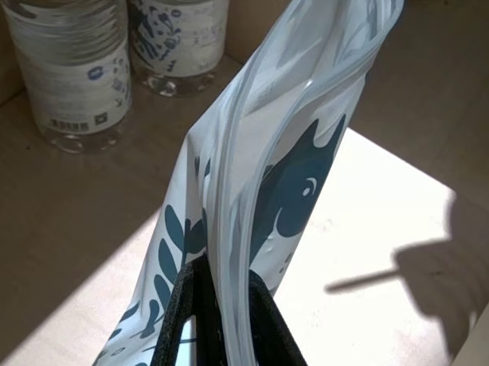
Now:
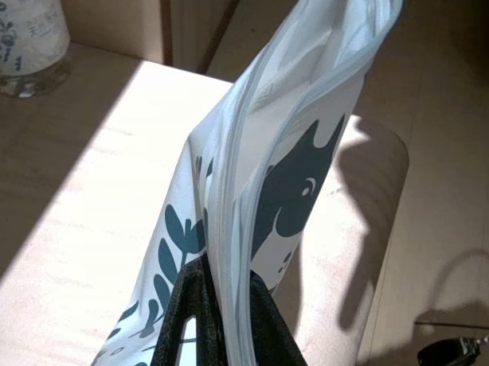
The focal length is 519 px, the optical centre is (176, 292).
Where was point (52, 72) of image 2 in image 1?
[197, 80]
